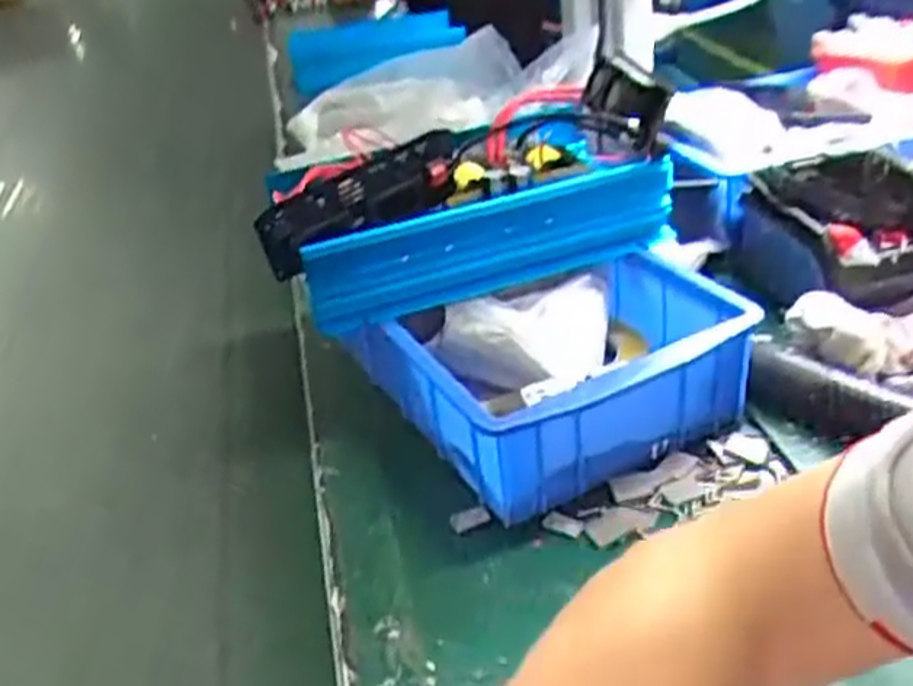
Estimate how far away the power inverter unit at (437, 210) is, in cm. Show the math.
Edges: (267, 257), (668, 102)
Physical size ≈ 31.2 cm
Apparent size = √((668 - 267)² + (257 - 102)²) = 430 px
Focal length ≈ 930 px
Depth = focal length · physical size / apparent size = 930 · 31.2 / 430 = 67.5 cm
